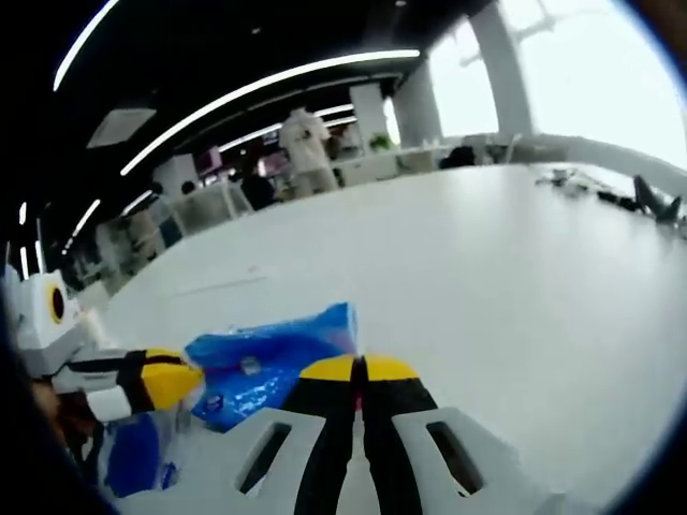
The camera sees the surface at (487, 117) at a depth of 217 cm.
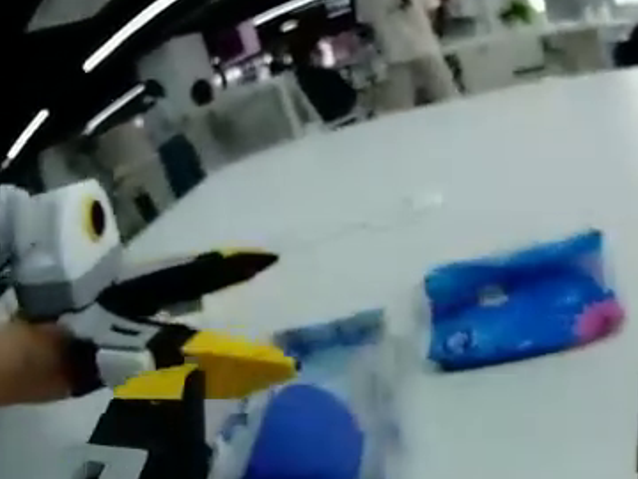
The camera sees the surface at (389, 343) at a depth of 24 cm.
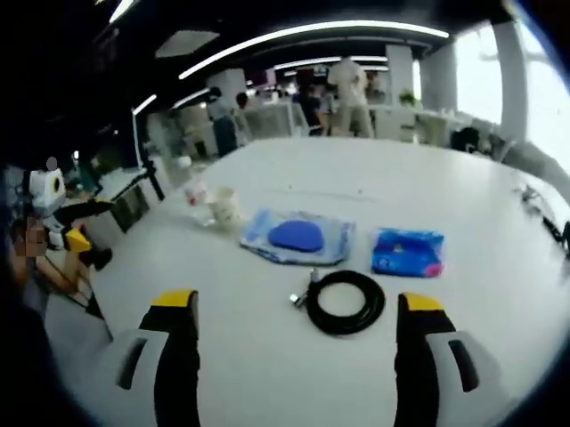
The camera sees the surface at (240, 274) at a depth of 31 cm.
